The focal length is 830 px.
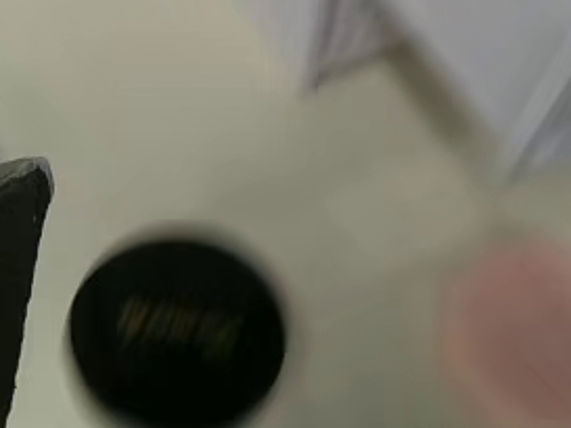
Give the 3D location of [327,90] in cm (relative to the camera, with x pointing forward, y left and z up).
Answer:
(26.4, -1.3, 4.0)

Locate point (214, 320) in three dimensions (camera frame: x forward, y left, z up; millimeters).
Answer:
(201, 17, -25)

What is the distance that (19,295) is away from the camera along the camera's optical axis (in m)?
0.09

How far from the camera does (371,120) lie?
0.26 meters

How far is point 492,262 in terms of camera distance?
0.777ft

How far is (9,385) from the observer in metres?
0.09

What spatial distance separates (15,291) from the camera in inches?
3.51

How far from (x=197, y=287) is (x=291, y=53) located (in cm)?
8.8

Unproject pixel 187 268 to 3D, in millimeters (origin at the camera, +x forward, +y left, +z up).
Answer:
(207, 25, -13)

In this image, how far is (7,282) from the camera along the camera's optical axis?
0.283 feet

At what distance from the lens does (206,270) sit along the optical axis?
0.21 meters

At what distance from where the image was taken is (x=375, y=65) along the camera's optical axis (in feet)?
0.89

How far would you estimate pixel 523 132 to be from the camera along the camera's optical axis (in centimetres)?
17.5
